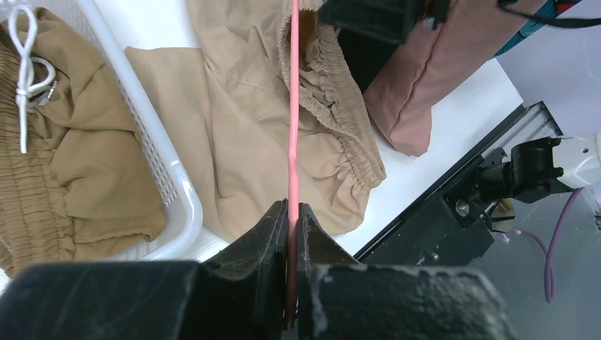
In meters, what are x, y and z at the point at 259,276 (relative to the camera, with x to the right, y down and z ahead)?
(-0.009, 0.021, 0.061)

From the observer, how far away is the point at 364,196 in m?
0.415

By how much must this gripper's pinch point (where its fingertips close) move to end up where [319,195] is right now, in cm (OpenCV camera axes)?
(2.4, 1.2, 24.7)

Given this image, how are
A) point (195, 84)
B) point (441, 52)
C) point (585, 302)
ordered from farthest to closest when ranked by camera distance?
point (585, 302)
point (195, 84)
point (441, 52)

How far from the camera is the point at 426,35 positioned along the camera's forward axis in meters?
0.343

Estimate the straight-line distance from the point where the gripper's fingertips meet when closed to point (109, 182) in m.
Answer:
0.219

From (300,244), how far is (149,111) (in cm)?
26.0

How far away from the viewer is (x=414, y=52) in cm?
36.5

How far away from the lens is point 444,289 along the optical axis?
1.27 inches

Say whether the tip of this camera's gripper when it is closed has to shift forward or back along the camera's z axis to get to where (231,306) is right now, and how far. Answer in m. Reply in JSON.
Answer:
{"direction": "back", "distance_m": 0.102}

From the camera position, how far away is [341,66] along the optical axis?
384mm

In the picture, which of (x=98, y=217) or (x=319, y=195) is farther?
(x=319, y=195)

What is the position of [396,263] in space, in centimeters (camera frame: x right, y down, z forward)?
(14.2, 13.9, 47.4)

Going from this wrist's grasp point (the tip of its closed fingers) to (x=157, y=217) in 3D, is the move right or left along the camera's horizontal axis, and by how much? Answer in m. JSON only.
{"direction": "left", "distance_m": 0.147}

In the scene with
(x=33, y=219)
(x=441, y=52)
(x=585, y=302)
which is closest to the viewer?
(x=33, y=219)

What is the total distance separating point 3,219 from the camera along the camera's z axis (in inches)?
10.06

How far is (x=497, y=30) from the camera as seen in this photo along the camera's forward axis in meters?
0.306

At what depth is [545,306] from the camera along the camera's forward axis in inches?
22.54

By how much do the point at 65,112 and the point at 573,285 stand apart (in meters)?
0.879

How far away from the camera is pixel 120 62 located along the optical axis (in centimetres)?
29.4

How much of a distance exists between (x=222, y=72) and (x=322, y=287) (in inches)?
15.89

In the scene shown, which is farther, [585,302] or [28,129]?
[585,302]

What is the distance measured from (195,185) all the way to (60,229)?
13.1 centimetres

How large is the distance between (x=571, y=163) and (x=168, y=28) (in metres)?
0.583

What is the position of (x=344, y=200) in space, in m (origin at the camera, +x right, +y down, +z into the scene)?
(0.054, 0.036, 0.411)

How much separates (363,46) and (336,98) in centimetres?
7.4
